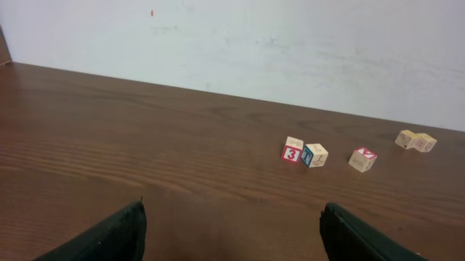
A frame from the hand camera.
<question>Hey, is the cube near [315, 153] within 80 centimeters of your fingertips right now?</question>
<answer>Yep.</answer>
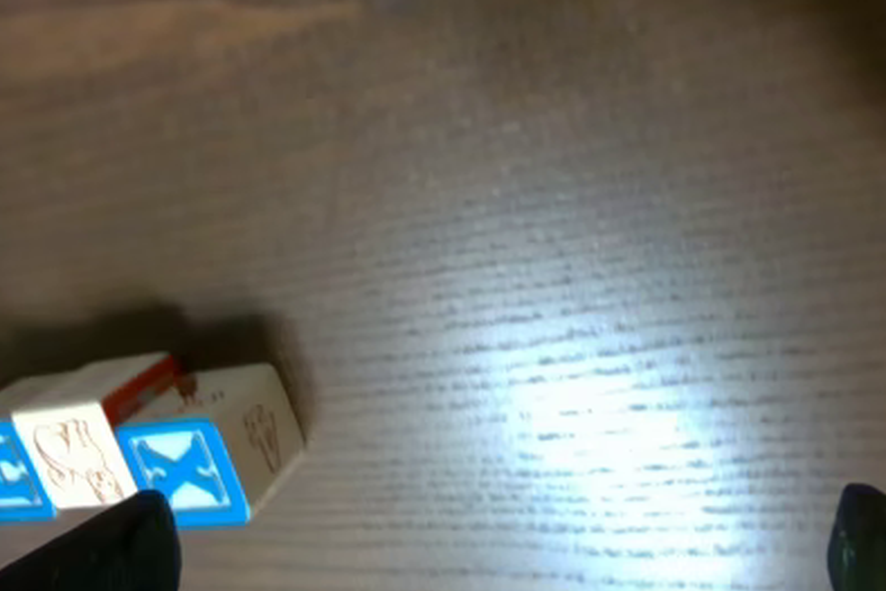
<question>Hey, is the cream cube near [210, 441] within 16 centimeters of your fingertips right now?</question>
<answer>Yep.</answer>
